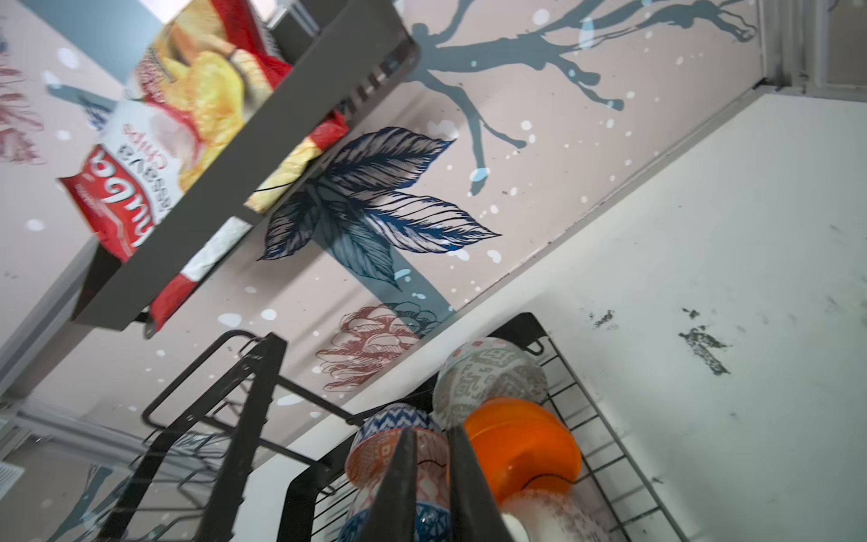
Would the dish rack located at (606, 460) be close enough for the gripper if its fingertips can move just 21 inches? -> Yep.
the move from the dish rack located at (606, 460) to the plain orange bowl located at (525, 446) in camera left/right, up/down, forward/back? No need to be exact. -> 3 inches to the left, 1 inch up, 1 inch back.
